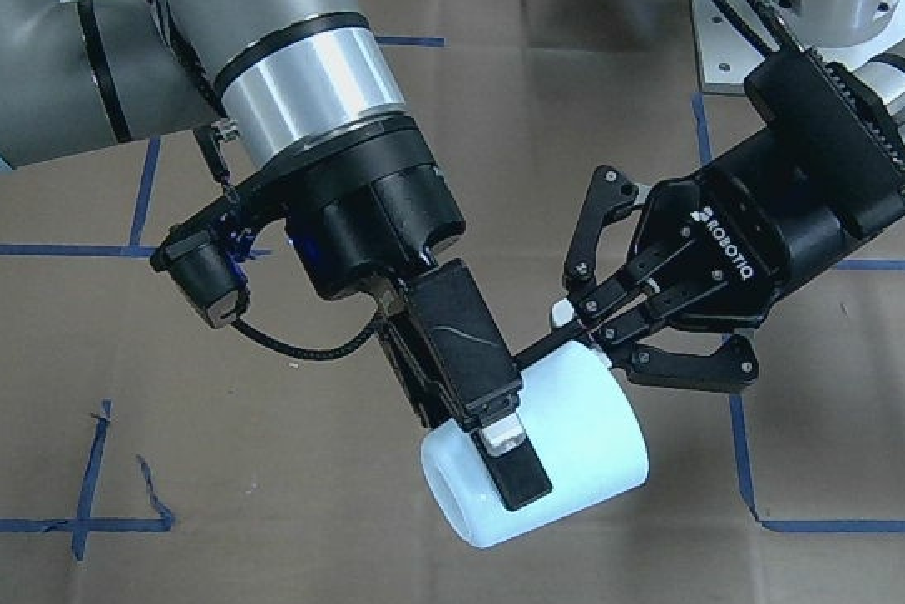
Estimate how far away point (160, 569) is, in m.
0.830
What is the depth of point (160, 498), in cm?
85.0
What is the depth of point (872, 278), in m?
0.985
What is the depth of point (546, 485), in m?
0.494
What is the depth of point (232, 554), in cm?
83.6
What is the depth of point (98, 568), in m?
0.826
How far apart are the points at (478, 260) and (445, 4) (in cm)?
29.6
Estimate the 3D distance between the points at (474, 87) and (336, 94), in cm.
58.9
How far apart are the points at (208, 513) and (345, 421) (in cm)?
12.1
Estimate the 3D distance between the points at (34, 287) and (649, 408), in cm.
50.6
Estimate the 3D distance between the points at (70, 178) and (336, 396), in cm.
31.5
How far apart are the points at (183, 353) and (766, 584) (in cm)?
47.9
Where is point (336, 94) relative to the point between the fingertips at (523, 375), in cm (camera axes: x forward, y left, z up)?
-5.0, 8.0, 12.1
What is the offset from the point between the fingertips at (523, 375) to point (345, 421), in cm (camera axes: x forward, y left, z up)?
34.6, 13.7, -4.2
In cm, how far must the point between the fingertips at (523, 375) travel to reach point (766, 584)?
37.5
